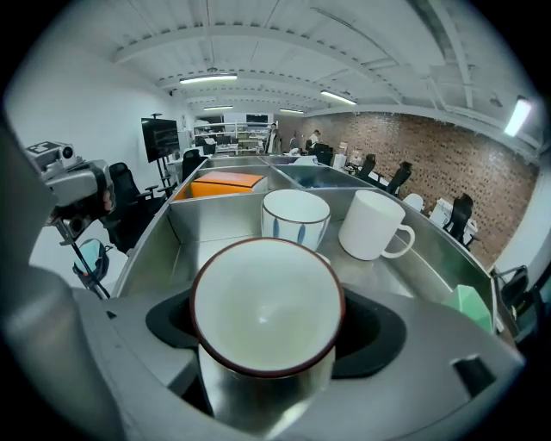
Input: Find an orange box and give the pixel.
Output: (226, 181)
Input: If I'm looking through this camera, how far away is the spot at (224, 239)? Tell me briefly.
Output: 8.3 in.
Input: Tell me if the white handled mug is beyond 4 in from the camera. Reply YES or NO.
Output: YES
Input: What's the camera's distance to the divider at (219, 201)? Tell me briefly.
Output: 7.1 in.
